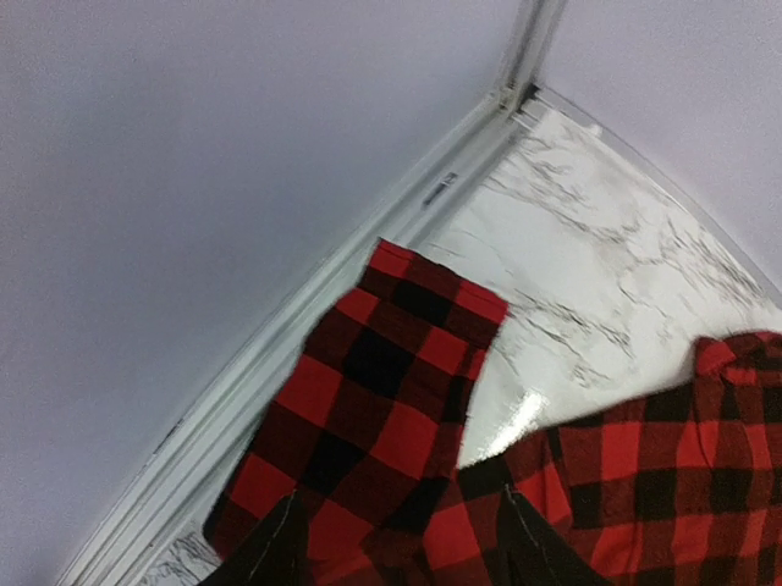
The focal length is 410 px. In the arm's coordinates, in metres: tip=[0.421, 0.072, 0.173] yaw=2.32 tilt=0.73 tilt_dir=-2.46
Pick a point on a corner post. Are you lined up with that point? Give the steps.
Corner post: at (532, 49)
Spot straight below the gripper: (389, 462)
Offset right in the image ~ 0.139 m
Offset up in the image ~ 0.347 m
Image right, in the arm's axes = (cos(yaw), sin(yaw)) = (cos(2.32), sin(2.32)) = (-0.681, 0.732)
Image up, in the arm's axes = (-sin(yaw), cos(yaw)) = (-0.732, -0.681)
Move = offset right * image right + offset up * image up = 0.139 * (-0.681, 0.732) + 0.347 * (-0.732, -0.681) = (-0.349, -0.135) m
Target = tip + move = (0.421, 0.072) + (-0.349, -0.135) = (0.072, -0.063) m
Length of the move = sqrt((-0.349)**2 + (-0.135)**2) = 0.374 m
Lined up (within 0.02 m)? 0.374 >= 0.02, so no
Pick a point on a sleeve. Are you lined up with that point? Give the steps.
Sleeve: at (379, 391)
Spot straight below the gripper: (389, 462)
Offset right in the image ~ -0.005 m
Offset up in the image ~ 0.046 m
Image right, in the arm's axes = (cos(yaw), sin(yaw)) = (cos(2.32), sin(2.32)) = (-0.681, 0.732)
Image up, in the arm's axes = (-sin(yaw), cos(yaw)) = (-0.732, -0.681)
Move = offset right * image right + offset up * image up = -0.005 * (-0.681, 0.732) + 0.046 * (-0.732, -0.681) = (-0.030, -0.035) m
Target = tip + move = (0.421, 0.072) + (-0.030, -0.035) = (0.391, 0.037) m
Length of the move = sqrt((-0.030)**2 + (-0.035)**2) = 0.046 m
Lined up (within 0.02 m)? 0.046 >= 0.02, so no
